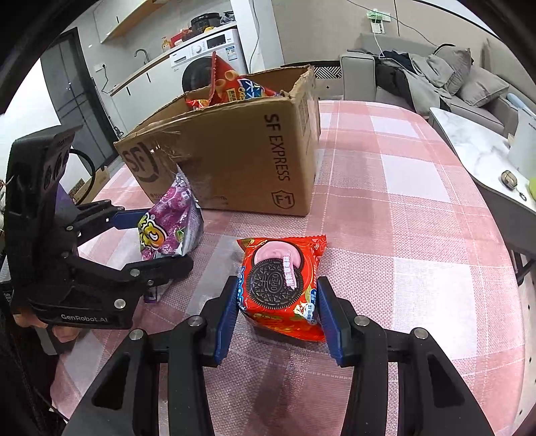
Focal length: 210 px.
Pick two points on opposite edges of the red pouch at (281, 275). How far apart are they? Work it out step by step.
Physical span: about 5.7 cm
Edge pixels: (281, 238), (282, 333)
Apparent span = sqrt((282 - 281)^2 + (333 - 238)^2) = 95 px
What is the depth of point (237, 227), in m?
0.209
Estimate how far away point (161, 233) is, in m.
0.154
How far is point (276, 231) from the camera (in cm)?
19.7
